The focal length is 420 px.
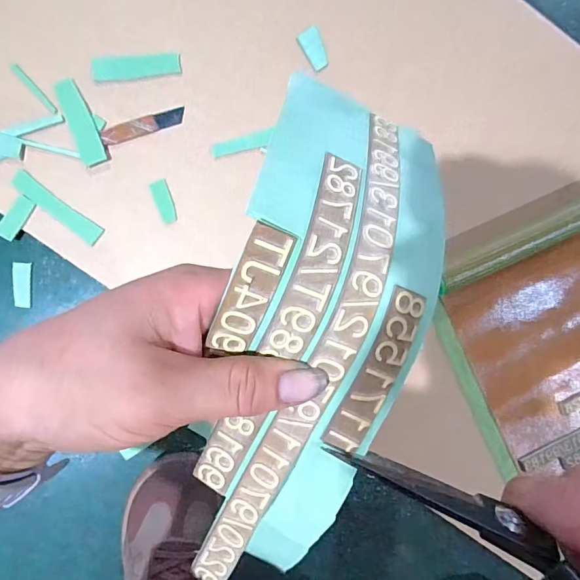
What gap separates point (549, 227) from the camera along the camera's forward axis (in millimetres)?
475

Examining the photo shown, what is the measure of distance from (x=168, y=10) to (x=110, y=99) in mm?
114

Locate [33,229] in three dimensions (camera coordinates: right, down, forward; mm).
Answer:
(-276, -65, 457)

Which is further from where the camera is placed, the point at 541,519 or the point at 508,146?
the point at 508,146

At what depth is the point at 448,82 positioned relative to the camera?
0.485 metres

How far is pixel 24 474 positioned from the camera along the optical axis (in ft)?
0.552

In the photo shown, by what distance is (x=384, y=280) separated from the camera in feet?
0.520

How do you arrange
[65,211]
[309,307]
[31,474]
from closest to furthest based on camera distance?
[309,307] → [31,474] → [65,211]

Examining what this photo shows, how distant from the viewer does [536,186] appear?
1.625ft

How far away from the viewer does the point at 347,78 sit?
0.478m

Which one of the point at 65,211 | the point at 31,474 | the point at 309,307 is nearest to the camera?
the point at 309,307

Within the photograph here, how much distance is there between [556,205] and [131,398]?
51.5cm

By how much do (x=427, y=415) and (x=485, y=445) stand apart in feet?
0.241

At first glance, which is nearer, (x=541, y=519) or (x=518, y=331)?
(x=541, y=519)

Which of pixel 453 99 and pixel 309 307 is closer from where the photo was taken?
pixel 309 307

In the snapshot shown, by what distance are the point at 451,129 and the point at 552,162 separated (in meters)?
0.130

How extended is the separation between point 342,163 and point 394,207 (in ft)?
0.091

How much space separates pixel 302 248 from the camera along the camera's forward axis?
5.89 inches

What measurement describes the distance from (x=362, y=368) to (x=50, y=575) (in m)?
0.517

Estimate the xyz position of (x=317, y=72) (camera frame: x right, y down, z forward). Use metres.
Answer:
(0.031, -0.242, 0.473)

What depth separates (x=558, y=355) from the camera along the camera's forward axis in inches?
19.80

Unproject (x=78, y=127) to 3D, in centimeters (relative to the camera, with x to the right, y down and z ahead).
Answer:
(-22.5, -17.3, 45.2)

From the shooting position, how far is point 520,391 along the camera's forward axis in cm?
49.7
